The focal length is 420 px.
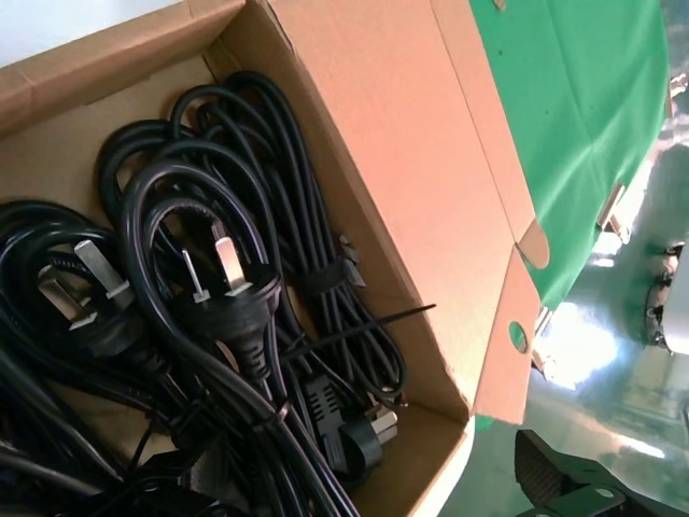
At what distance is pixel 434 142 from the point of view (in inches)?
10.09

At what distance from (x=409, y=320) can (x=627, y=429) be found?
3.437 meters

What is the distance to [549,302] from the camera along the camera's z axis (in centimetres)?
42.8

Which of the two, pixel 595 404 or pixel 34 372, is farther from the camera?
pixel 595 404

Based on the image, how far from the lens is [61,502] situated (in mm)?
142

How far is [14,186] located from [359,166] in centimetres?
13.3

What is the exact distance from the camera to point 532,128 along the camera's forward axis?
0.385 m

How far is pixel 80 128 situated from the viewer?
162 mm

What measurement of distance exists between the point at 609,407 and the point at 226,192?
10.453 feet

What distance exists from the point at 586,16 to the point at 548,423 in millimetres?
2241

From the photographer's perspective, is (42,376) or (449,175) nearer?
(42,376)

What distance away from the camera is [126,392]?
168mm

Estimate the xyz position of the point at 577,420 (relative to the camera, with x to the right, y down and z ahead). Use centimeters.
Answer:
(132.7, 91.7, 240.3)

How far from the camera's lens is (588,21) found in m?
0.435

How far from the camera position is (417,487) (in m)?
0.228

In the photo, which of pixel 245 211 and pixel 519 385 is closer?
pixel 245 211

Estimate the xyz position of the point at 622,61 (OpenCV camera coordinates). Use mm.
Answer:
(327, -236, 494)

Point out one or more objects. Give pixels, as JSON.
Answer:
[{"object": "power cords", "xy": [206, 324]}]
